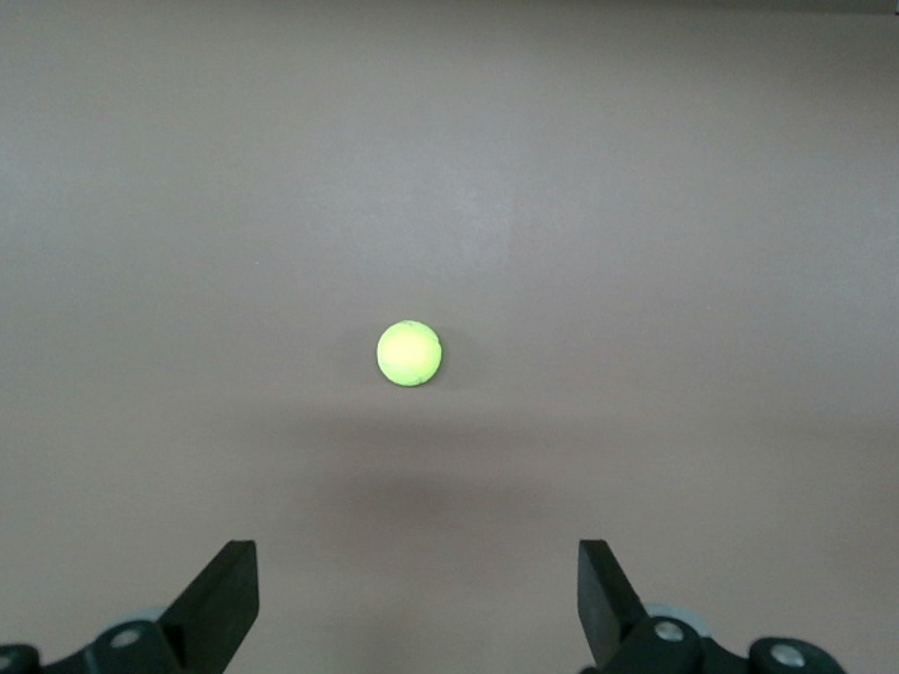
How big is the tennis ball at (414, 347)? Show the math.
Real span ≈ 6.5 cm
Endpoints: (386, 376), (432, 330)
Span in pixels = √((432 - 386)² + (376 - 330)²) = 65 px
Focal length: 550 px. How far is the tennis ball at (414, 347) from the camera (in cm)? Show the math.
Distance from the camera = focal length · real span / span in pixels = 550 · 6.5 / 65 = 55.0 cm
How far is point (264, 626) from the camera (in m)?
0.613
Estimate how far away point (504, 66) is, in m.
0.566
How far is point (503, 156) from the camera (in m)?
0.574
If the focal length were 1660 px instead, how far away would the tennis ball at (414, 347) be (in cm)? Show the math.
Distance from the camera = focal length · real span / span in pixels = 1660 · 6.5 / 65 = 166.0 cm
